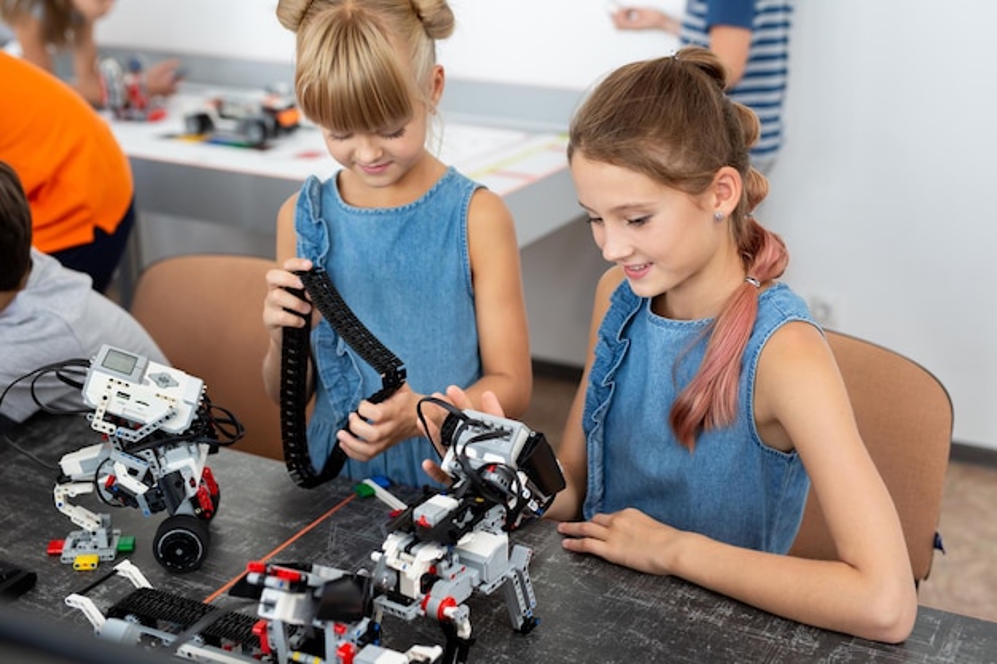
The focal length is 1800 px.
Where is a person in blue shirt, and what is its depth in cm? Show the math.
Location: (711, 371)
Endpoints: (620, 70), (787, 615)
Size in pixels = sqrt((787 - 620)^2 + (615 - 70)^2) = 570 px
Physical size ≈ 54.7 cm
Distance from the camera = focal length * physical size / size in pixels = 1800 * 54.7 / 570 = 172.7 cm
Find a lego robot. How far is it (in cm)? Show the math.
Location: (470, 529)
Endpoints: (445, 656), (518, 424)
Size in pixels = sqrt((518 - 445)^2 + (656 - 424)^2) = 243 px
Physical size ≈ 20.3 cm
Distance from the camera = focal length * physical size / size in pixels = 1800 * 20.3 / 243 = 150.4 cm
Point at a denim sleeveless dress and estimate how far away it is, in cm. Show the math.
Location: (390, 304)
Endpoints: (381, 473), (397, 209)
Size in pixels = sqrt((397 - 381)^2 + (473 - 209)^2) = 264 px
Physical size ≈ 29.4 cm
Distance from the camera = focal length * physical size / size in pixels = 1800 * 29.4 / 264 = 200.5 cm
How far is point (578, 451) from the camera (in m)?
1.909
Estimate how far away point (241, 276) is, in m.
2.269
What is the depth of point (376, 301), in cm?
201.1
